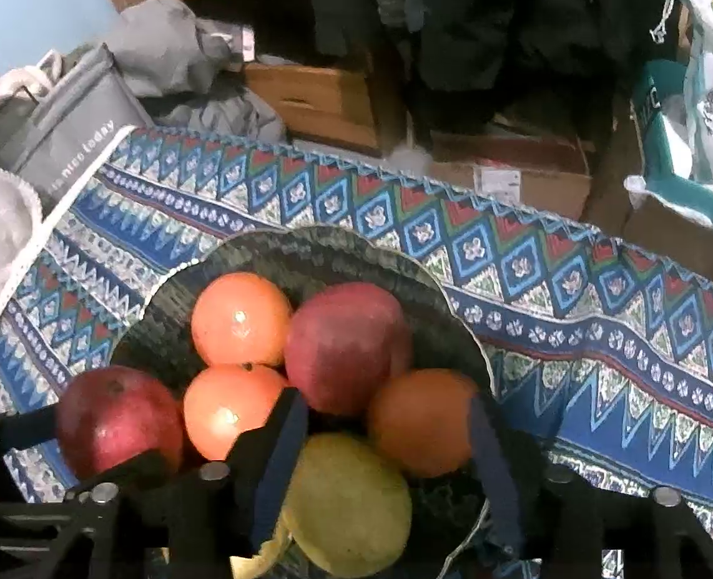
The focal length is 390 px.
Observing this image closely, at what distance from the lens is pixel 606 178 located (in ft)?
1.492

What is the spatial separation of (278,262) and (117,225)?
0.754 feet

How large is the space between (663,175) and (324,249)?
0.342 m

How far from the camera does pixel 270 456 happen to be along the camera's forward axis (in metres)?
0.082

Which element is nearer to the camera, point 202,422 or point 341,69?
point 202,422

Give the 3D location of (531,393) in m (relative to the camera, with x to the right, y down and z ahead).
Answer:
(0.097, 0.058, 0.194)

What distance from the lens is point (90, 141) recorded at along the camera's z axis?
0.401 metres

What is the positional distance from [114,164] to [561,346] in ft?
1.622

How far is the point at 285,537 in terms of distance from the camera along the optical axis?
6.71 inches

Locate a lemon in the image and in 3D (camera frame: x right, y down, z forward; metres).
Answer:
(348, 505), at (-0.005, 0.091, 0.145)

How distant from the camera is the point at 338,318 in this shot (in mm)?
177

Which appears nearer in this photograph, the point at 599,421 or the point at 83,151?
the point at 599,421

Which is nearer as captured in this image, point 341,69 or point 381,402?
point 381,402

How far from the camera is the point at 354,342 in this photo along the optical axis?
0.570ft

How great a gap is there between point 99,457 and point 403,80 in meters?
0.775

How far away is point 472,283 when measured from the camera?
9.37 inches

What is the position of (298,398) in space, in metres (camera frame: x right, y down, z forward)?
(-0.017, 0.032, 0.109)

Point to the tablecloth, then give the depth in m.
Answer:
[683, 386], 0.169 m

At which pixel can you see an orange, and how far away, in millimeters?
(238,317), 212 millimeters

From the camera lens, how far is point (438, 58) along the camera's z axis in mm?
386

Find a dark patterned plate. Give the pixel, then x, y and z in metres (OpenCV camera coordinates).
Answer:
[163,299], at (-0.133, 0.006, 0.243)
